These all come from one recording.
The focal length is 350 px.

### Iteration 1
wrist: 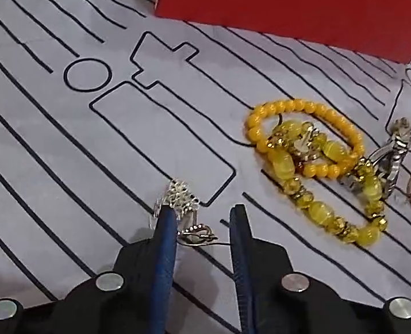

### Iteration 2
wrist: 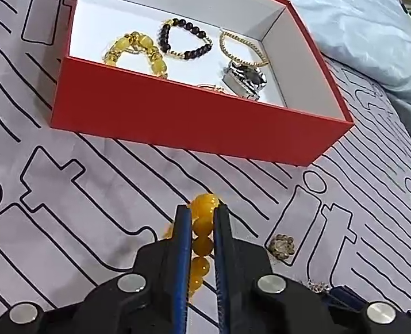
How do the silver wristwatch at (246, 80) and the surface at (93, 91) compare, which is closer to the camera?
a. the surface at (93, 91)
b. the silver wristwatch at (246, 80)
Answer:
a
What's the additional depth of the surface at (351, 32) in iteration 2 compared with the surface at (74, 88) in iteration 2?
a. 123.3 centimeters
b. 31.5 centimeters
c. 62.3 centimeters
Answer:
b
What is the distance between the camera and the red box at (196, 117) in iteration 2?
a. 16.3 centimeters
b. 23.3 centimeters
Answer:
b
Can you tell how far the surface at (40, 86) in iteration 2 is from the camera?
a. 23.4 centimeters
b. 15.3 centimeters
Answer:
a
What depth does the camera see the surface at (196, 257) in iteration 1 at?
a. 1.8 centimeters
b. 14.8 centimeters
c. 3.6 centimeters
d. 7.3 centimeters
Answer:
b
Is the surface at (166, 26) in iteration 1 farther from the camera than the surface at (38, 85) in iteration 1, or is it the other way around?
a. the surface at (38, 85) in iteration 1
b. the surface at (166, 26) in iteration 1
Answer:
b
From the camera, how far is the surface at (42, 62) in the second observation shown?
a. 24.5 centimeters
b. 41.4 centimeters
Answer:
a
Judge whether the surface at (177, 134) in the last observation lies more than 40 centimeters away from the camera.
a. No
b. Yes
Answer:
a
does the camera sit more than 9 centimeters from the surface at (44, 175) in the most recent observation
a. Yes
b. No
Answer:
a
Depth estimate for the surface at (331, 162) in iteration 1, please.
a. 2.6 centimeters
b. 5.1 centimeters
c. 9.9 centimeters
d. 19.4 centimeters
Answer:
d
